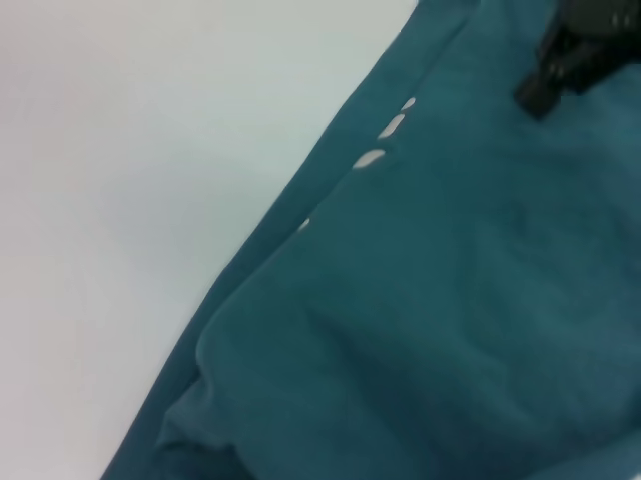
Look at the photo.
In this photo, of the spot at pixel (x=420, y=451) and the spot at pixel (x=182, y=198), the one closer to the camera is the spot at pixel (x=420, y=451).
From where the picture was taken, the spot at pixel (x=618, y=213) is about thirty-five centimetres away.
Between the spot at pixel (x=394, y=105) and the spot at pixel (x=290, y=447), the distance is twenty-seven centimetres.
The camera is separated from the spot at pixel (x=368, y=112) by forty-three centimetres.
In camera coordinates, the spot at pixel (x=290, y=447) has a depth of twenty-four centimetres.
